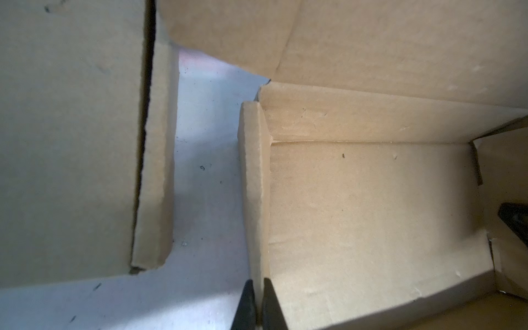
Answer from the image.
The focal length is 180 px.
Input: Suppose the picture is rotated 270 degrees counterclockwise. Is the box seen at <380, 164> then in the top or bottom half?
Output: bottom
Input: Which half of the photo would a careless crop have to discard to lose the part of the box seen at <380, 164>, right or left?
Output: right
